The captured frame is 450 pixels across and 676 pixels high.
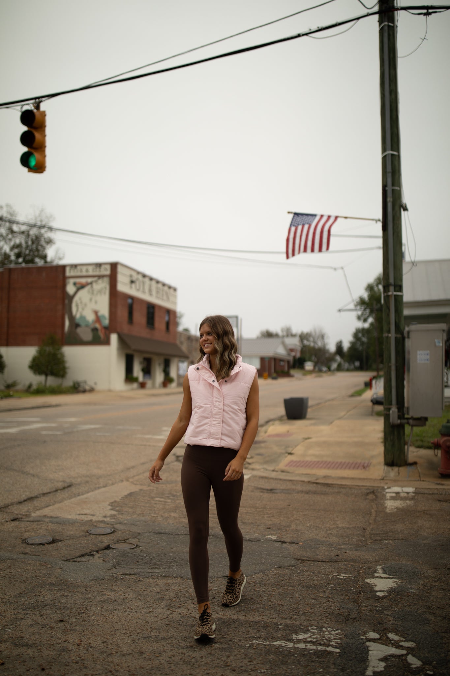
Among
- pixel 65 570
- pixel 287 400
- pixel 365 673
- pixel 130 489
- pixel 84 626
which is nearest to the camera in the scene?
pixel 365 673

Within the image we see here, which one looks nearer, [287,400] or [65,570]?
[65,570]

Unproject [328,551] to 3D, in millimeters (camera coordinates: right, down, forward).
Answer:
(937, 1928, 4852)

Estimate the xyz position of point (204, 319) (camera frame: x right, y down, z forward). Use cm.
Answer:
(-14, -12, 362)

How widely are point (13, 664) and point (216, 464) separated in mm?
1530

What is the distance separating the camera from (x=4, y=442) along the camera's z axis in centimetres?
1144

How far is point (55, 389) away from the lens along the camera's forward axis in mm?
33750

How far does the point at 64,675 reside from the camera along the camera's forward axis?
278cm

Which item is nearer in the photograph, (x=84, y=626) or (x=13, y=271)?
(x=84, y=626)

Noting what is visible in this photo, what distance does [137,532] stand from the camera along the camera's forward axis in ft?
18.0

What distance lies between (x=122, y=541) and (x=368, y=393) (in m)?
27.8

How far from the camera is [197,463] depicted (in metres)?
3.40

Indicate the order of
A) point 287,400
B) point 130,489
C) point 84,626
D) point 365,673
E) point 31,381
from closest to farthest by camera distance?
point 365,673 → point 84,626 → point 130,489 → point 287,400 → point 31,381

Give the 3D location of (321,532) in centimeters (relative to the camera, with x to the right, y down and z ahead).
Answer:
(98, 198, 547)

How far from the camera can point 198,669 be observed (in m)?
2.84

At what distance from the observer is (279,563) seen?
4.55m

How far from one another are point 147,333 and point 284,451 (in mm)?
31863

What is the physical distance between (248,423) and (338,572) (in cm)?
168

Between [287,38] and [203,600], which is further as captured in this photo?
[287,38]

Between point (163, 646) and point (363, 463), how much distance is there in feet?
22.0

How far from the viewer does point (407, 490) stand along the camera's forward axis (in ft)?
23.5

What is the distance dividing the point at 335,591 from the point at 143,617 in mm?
1396

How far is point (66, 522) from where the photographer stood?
5859mm
